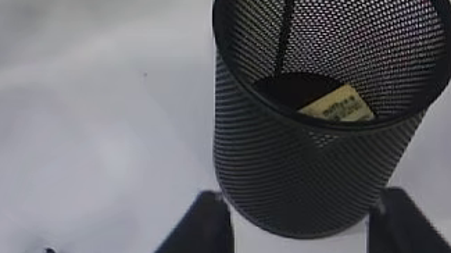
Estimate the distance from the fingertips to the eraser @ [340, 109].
Looks like 18.6 centimeters.
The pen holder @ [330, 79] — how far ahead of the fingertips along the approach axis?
About 19.1 centimeters.
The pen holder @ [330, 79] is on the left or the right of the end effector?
Right, I think.
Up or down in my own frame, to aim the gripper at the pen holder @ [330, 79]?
Move the gripper down.
